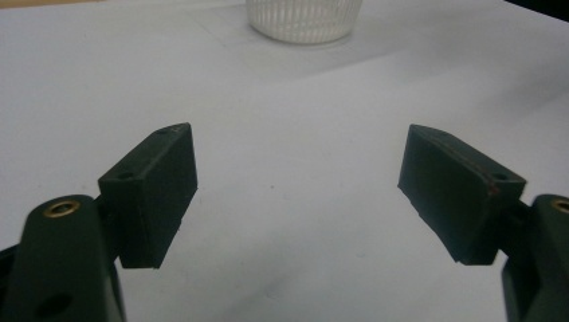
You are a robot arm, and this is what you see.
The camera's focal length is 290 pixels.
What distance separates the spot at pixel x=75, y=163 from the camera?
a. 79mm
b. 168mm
b. 168mm
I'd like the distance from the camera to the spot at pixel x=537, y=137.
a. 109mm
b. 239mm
b. 239mm
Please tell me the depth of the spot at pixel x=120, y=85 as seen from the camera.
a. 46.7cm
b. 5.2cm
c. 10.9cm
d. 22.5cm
d. 22.5cm
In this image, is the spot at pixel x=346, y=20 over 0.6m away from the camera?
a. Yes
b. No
b. No
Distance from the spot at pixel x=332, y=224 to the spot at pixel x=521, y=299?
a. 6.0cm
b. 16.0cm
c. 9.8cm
c. 9.8cm
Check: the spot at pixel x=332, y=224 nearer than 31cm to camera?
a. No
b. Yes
b. Yes
